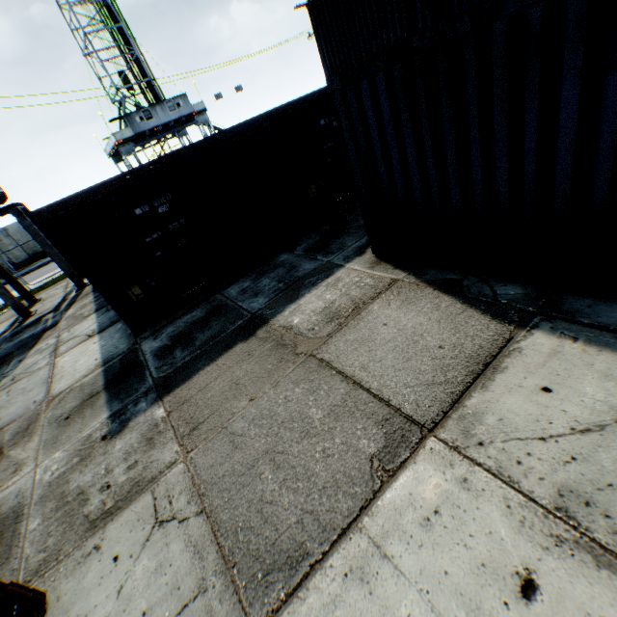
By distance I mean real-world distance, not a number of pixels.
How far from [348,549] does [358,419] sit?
3.79 feet

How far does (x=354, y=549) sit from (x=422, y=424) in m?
1.22

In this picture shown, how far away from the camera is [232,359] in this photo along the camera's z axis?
16.5ft

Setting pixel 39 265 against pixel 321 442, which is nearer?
pixel 321 442

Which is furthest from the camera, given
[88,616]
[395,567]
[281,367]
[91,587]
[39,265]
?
[39,265]

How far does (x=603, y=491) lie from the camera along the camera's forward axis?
216cm

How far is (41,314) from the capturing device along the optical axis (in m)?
11.8

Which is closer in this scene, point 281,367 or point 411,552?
point 411,552

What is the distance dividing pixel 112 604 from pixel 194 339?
153 inches

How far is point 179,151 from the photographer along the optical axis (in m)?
6.56

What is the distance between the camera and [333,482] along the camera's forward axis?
287 cm

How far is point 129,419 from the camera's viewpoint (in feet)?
15.4

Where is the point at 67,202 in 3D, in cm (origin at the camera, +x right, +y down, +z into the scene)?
(-450, -197, 575)

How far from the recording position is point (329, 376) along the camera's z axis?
396 cm

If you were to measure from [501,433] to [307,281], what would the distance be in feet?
14.1

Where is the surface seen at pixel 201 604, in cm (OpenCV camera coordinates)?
(-85, 237, 246)

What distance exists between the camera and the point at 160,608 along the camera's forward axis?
2.54 meters

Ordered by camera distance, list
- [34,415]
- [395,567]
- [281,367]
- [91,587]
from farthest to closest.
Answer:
1. [34,415]
2. [281,367]
3. [91,587]
4. [395,567]

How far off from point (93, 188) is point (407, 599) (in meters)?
7.47

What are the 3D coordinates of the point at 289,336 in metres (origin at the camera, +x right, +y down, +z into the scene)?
(-0.30, 0.46, 4.96)

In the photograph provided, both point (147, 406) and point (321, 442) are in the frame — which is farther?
point (147, 406)

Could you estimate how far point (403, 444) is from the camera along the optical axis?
9.58 feet

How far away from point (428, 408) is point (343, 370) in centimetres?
115
